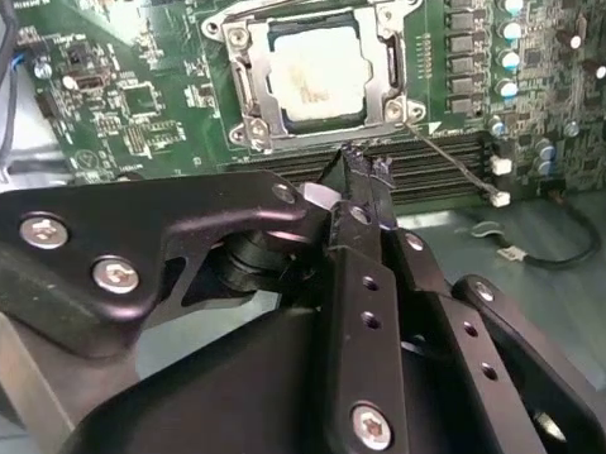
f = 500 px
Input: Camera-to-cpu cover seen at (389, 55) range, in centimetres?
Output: 23.4
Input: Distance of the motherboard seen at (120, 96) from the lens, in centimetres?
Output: 25.4
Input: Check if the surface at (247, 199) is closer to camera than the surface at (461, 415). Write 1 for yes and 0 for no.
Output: 0
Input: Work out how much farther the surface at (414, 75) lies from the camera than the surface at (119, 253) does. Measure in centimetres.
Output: 17.0
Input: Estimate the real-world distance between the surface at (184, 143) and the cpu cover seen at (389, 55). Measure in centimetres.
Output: 11.5
